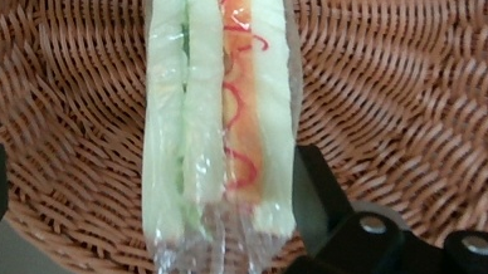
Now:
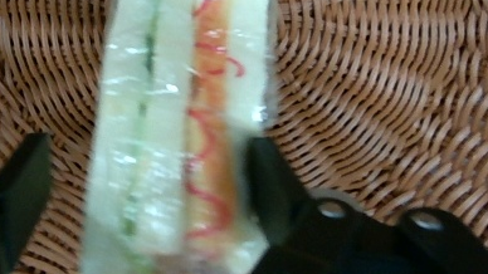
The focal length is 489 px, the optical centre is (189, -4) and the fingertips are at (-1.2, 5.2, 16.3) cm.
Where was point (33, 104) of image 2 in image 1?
[73, 100]
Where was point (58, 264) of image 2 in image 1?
[107, 239]
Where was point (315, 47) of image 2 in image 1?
[323, 32]
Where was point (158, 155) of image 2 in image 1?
[199, 122]
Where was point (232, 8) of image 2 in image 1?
out of view
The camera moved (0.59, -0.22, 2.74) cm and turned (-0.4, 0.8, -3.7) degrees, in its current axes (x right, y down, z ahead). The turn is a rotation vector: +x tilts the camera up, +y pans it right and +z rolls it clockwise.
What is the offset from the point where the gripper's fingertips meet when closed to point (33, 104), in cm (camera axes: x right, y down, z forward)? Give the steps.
Same point in image 1: (73, 100)
Lens distortion: small
Without the rotation = (73, 100) rotated by (0.4, -0.8, 3.7) degrees = (60, 89)
Shift in x = 60 - 33 = 27 px
Pixels from centre = 60 - 189 = -129 px
Depth = (focal length · move right - pixels from centre · move ahead) / shift = (489 · 0.59 - (-129) · 2.74) / 27 = (288.51 - (-353.46)) / 27 = 641.97 / 27 = 23.8 cm
Right of the camera = (x - centre x) · depth / focal length = (33 - 189) · 23.8 / 489 = -7.6 cm
Down from the camera = (y - centre y) · depth / focal length = (104 - (-4)) · 23.8 / 489 = 5.3 cm
From the fingertips = (right, down, depth) - fingertips = (-7.6, 5.3, 23.8) - (-1.2, 5.2, 16.3) = (-6.4, 0.1, 7.5) cm
Between the fingers? no
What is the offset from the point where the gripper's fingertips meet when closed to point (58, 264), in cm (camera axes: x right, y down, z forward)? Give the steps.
Same point in image 1: (107, 239)
Lens distortion: small
Without the rotation = (107, 239) rotated by (0.4, -0.8, 3.7) degrees = (85, 229)
Shift in y = 229 - 264 = -35 px
Pixels from centre = 229 - (-4) = 233 px
Depth = (focal length · move down - pixels from centre · move ahead) / shift = (489 · (-0.22) - 233 · 2.74) / (-35) = (-107.58 - 638.42) / (-35) = -746 / (-35) = 21.3 cm
Right of the camera ≈ -5.8 cm
Down from the camera ≈ 11.8 cm
From the fingertips = (right, down, depth) - fingertips = (-5.8, 11.8, 21.3) - (-1.2, 5.2, 16.3) = (-4.6, 6.6, 5.0) cm
Between the fingers? no
